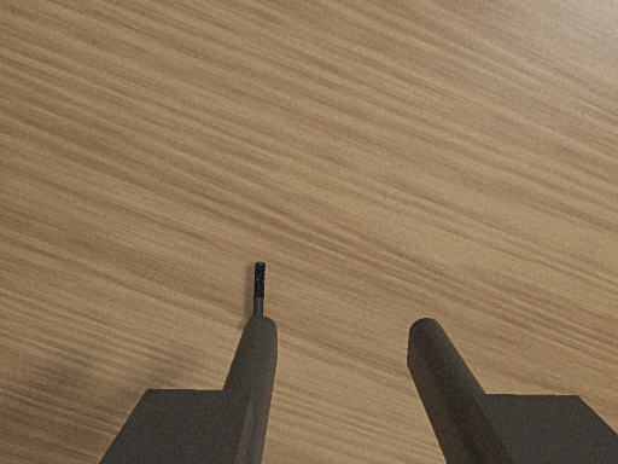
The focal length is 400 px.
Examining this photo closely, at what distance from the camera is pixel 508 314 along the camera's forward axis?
229 mm

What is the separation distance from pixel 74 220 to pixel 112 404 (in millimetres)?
114

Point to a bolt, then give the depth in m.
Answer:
[258,289], 0.218 m

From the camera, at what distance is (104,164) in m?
0.210

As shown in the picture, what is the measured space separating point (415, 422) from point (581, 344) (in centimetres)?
10.8

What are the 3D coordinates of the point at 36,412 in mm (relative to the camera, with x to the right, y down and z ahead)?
(-166, 110, 242)

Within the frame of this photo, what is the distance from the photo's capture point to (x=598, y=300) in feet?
0.746

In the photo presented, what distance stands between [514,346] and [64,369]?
26.7 cm

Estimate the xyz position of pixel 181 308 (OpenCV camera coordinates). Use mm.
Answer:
(-73, 44, 228)

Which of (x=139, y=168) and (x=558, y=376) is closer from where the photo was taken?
(x=139, y=168)

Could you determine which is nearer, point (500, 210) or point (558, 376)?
point (500, 210)

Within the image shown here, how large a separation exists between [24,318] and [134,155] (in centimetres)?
11.7

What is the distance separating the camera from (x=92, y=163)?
0.210m

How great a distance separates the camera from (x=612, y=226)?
0.218m

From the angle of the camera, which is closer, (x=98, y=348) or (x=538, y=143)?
(x=538, y=143)

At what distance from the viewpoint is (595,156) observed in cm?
21.0

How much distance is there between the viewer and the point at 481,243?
0.721 feet

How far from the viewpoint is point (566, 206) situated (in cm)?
21.5
